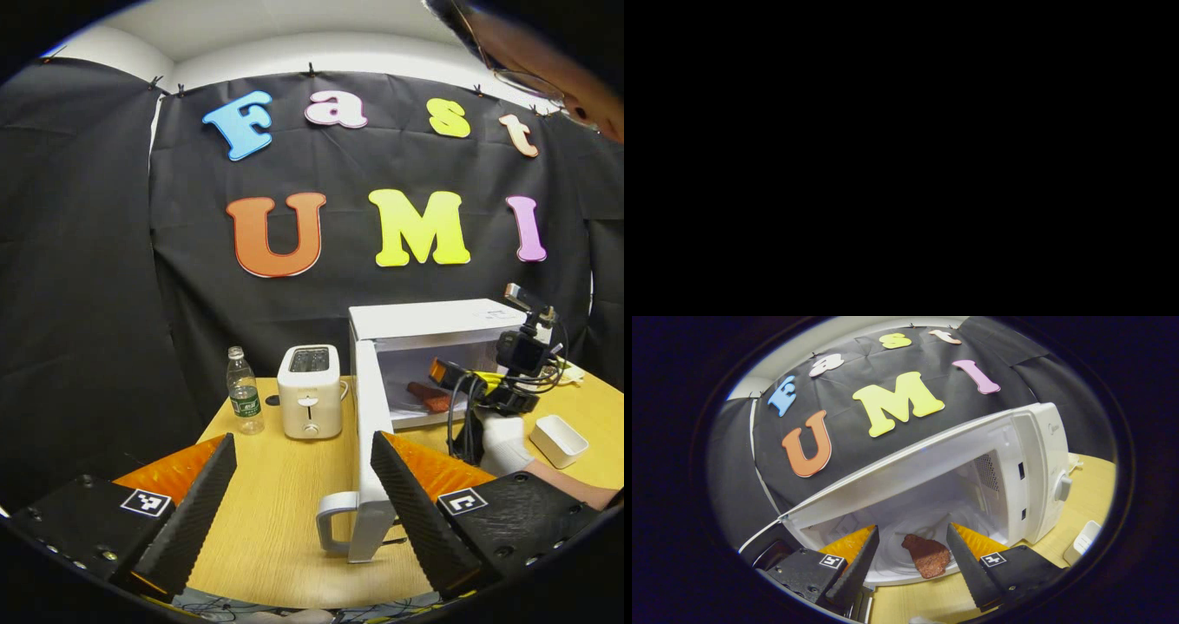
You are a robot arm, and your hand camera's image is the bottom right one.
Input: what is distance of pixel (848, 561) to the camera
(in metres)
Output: ~0.072 m.
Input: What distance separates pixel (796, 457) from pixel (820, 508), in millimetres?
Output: ~663 mm.
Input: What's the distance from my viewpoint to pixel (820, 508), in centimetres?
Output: ~10.5 cm.
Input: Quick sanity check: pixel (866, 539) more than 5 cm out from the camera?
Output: Yep.
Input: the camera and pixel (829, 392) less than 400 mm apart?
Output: Nope.
